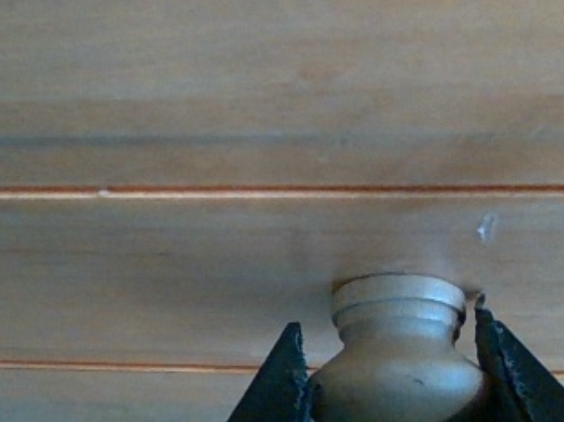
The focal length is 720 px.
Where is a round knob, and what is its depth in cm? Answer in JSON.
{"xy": [399, 392], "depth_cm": 8.4}
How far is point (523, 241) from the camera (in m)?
0.082
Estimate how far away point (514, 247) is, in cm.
8.4
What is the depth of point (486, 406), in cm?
8.4
